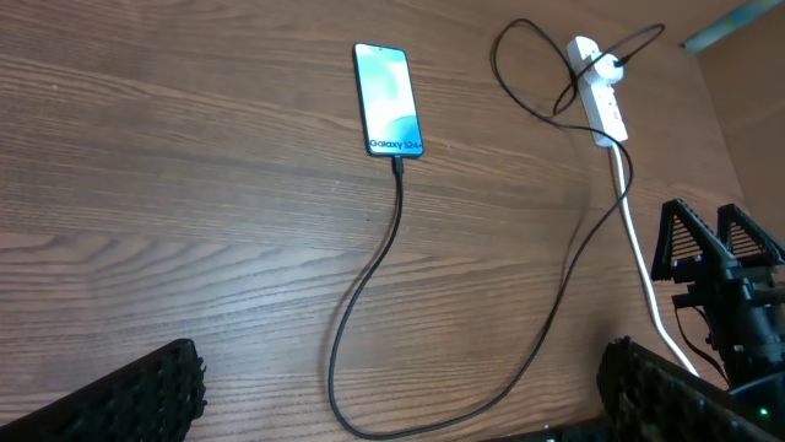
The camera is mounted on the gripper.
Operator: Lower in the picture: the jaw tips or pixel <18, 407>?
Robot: Pixel <18, 407>
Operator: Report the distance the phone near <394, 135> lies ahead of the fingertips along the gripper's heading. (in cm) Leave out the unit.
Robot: 41.6
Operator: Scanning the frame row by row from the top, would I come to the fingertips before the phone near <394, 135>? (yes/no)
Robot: No
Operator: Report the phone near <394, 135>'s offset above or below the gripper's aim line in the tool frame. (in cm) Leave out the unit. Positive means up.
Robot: -4.9
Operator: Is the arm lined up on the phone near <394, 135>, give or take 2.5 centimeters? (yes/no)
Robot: No
